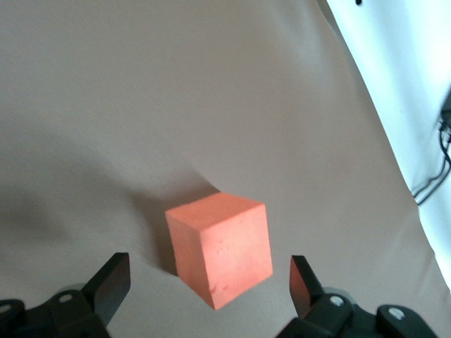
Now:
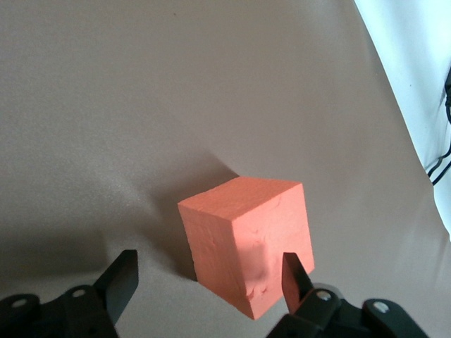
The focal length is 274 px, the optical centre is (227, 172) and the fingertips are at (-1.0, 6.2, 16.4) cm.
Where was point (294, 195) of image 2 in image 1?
[256, 213]
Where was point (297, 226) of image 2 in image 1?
[258, 238]
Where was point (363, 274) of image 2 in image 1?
[337, 283]
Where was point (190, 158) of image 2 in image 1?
[179, 176]
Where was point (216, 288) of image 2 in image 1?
[190, 283]
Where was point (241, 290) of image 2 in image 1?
[206, 286]
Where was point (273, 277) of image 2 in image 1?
[234, 277]
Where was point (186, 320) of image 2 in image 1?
[166, 307]
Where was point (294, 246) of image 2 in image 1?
[254, 255]
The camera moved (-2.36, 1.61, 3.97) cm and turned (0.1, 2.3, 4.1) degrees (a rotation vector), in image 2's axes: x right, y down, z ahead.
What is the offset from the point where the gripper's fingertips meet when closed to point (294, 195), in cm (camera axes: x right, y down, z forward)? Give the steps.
Match in image 1: (256, 213)
Lens distortion: small
Corrected for the turn = (256, 213) rotated by (-0.1, -2.3, -4.1) degrees = (248, 212)
Parallax in x = 248 - 294 = -46 px
Pixels from centre = 248 - 227 = 21 px
Depth = (focal length * move right - pixels from centre * move ahead) / parallax = (274 * (-2.36) - 21 * 3.97) / (-46) = (-646.64 - 83.37) / (-46) = -730.01 / (-46) = 15.9 cm
Right of the camera = (x - centre x) * depth / focal length = (294 - 227) * 15.9 / 274 = 3.9 cm
Down from the camera = (y - centre y) * depth / focal length = (195 - 172) * 15.9 / 274 = 1.3 cm
From the fingertips = (right, down, depth) - fingertips = (3.9, 1.3, 15.9) - (-1.0, 6.2, 16.4) = (4.9, -4.9, -0.5) cm
Between the fingers? no
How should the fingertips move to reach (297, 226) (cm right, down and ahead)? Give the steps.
Match in image 1: (258, 238)
Lens distortion: small
Corrected for the turn = (258, 238) rotated by (-0.1, -2.3, -4.1) degrees = (252, 236)
Parallax in x = 252 - 297 = -45 px
Pixels from centre = 252 - 227 = 25 px
Depth = (focal length * move right - pixels from centre * move ahead) / parallax = (274 * (-2.36) - 25 * 3.97) / (-45) = (-646.64 - 99.25) / (-45) = -745.89 / (-45) = 16.6 cm
Right of the camera = (x - centre x) * depth / focal length = (297 - 227) * 16.6 / 274 = 4.2 cm
Down from the camera = (y - centre y) * depth / focal length = (226 - 172) * 16.6 / 274 = 3.3 cm
From the fingertips = (right, down, depth) - fingertips = (4.2, 3.3, 16.6) - (-1.0, 6.2, 16.4) = (5.2, -2.9, 0.2) cm
Between the fingers? no
